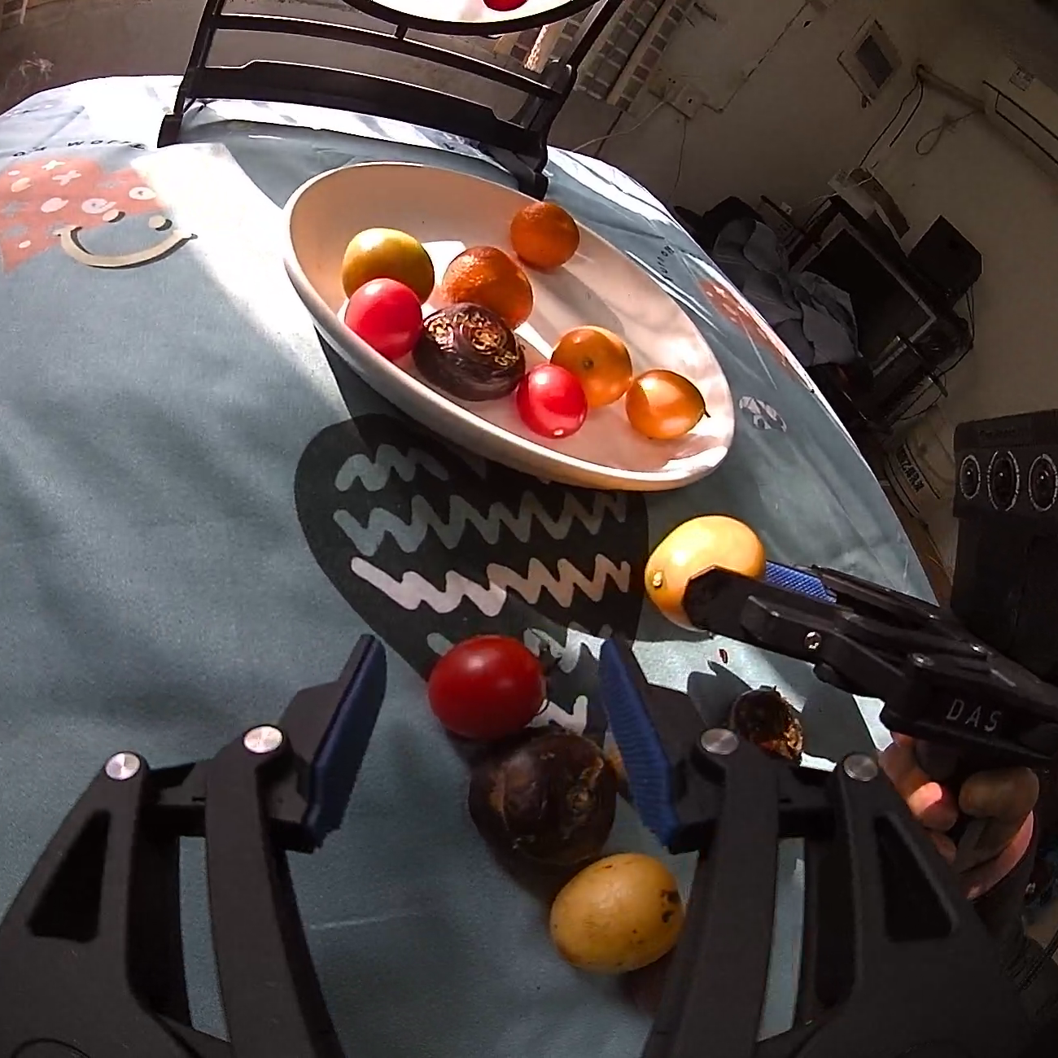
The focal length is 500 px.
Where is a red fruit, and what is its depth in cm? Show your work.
Pixel: (548, 398)
Edge pixels: (521, 383), (583, 420)
Size in the image = √((583 − 521)² + (420 − 383)²) = 72 px
Real size ≈ 2.9 cm
Depth = focal length × real size ÷ size in the image = 500 × 2.9 ÷ 72 = 20.1 cm
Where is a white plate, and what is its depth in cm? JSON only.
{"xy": [449, 211], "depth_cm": 28.1}
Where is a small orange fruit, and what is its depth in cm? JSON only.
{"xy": [594, 354], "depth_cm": 20.1}
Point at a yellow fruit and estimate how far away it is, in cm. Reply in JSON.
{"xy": [706, 541], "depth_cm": 14.2}
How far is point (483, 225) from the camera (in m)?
0.294
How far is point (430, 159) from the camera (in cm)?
36.3
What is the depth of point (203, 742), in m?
0.101
